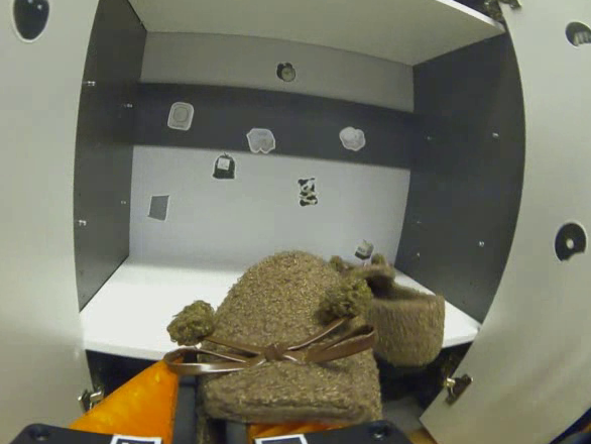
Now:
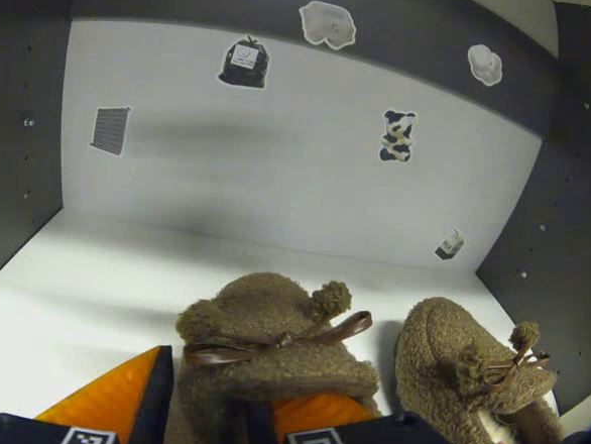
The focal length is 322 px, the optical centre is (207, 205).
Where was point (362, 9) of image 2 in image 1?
[277, 126]
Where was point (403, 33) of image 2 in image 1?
[300, 137]
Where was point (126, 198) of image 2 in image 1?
[166, 243]
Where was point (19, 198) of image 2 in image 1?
[110, 247]
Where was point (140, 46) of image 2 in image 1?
[171, 161]
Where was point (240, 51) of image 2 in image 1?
[221, 161]
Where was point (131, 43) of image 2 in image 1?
[166, 160]
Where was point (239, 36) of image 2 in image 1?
[219, 153]
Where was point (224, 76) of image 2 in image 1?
[214, 174]
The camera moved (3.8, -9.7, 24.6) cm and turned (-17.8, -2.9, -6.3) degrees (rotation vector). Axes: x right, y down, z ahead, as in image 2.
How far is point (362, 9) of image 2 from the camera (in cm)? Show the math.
In image 1: (277, 126)
Lens distortion: too large to triangulate
Depth ≈ 18.7 cm
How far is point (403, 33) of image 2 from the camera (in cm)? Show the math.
In image 1: (300, 137)
Lens distortion: too large to triangulate
Depth ≈ 19.1 cm
